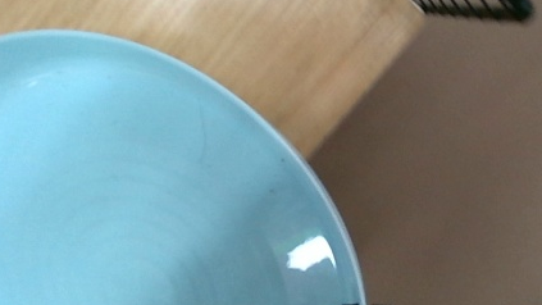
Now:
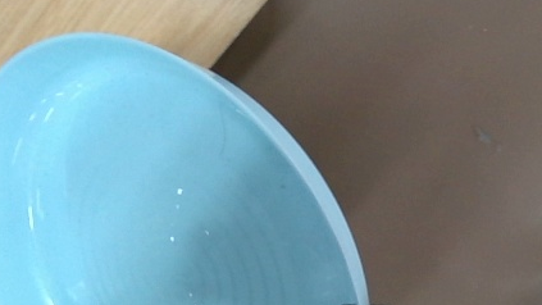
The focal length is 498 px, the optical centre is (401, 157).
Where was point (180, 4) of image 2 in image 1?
[296, 48]
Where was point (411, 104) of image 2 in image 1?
[518, 157]
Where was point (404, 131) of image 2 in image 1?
[508, 188]
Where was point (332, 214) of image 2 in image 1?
moved
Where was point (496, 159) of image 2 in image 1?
out of view
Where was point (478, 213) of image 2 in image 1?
out of view
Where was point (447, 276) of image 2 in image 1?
out of view
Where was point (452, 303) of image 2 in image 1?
out of view
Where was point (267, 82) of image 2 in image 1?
[354, 134]
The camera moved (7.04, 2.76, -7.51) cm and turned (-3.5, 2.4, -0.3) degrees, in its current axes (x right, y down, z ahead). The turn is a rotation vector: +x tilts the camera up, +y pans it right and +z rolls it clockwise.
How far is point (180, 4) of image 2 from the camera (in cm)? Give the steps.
In image 1: (296, 48)
Lens distortion: small
Without the rotation = (296, 48) rotated by (3.5, -2.4, 0.3) degrees = (273, 14)
Disparity in x = 273 - 180 = 93 px
Pixels from centre = 273 - 401 = -128 px
Depth = (focal length · move right - pixels from centre · move ahead) / disparity = (498 · 7.04 - (-128) · (-7.51)) / 93 = (3505.92 - 961.28) / 93 = 2544.64 / 93 = 27.4 cm
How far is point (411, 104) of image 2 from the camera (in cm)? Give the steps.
In image 1: (518, 157)
Lens distortion: small
Without the rotation = (518, 157) rotated by (3.5, -2.4, 0.3) degrees = (496, 127)
Disparity in x = 496 - 411 = 85 px
Pixels from centre = 496 - 401 = 95 px
Depth = (focal length · move right - pixels from centre · move ahead) / disparity = (498 · 7.04 - 95 · (-7.51)) / 85 = (3505.92 - (-713.45)) / 85 = 4219.37 / 85 = 49.6 cm
